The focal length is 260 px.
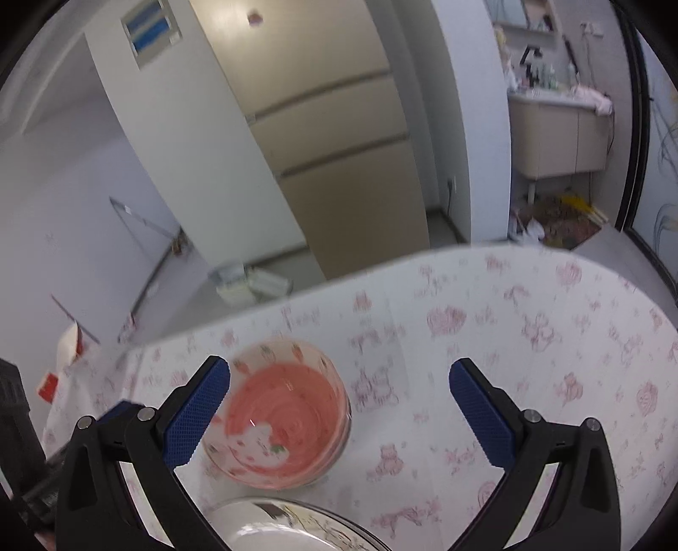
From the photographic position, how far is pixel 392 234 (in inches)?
43.06

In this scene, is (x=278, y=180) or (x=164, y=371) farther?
(x=278, y=180)

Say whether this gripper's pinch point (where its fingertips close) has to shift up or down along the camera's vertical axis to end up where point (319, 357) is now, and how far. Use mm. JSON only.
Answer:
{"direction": "down", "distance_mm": 22}

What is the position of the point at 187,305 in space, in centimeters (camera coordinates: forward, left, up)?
(179.8, 117.4, -17.7)

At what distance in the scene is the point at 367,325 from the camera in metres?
0.307

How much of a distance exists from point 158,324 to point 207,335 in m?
1.903

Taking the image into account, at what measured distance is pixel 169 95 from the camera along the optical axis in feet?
3.086

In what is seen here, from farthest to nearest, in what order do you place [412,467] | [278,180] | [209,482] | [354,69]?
[278,180] → [354,69] → [209,482] → [412,467]

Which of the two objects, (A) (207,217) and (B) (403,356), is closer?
(B) (403,356)

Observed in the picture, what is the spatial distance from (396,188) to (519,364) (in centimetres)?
87.1

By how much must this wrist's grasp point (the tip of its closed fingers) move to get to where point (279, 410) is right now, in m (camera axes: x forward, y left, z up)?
(0.075, 0.051, -0.075)

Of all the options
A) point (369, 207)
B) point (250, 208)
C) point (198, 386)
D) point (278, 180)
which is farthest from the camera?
point (250, 208)

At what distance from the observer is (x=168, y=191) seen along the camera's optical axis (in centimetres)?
137.4

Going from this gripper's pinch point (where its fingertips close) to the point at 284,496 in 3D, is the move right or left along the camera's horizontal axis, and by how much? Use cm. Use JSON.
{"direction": "left", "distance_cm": 5.3}

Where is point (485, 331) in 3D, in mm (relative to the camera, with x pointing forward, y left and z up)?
(248, -162, -52)

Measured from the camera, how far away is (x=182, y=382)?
1.091 ft

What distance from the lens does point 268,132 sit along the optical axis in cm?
77.9

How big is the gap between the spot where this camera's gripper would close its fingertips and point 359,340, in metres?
0.172

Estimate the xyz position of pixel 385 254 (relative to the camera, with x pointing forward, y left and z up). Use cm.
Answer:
(117.3, -22.1, 12.9)

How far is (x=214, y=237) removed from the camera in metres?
1.654

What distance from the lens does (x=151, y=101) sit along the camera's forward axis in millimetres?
933

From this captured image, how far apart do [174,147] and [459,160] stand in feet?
5.141

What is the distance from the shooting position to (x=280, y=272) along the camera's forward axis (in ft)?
5.574

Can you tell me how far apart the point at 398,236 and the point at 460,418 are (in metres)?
0.976

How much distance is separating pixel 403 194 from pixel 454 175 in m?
0.425

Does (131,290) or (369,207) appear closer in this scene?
(369,207)

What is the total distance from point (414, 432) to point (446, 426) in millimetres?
30
